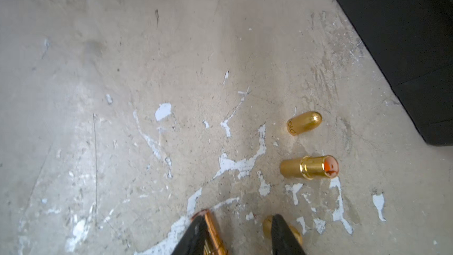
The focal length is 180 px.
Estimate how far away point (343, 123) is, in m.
0.23
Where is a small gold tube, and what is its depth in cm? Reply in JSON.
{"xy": [305, 122], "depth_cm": 17.7}
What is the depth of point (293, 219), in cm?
18.0
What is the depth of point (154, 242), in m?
0.14
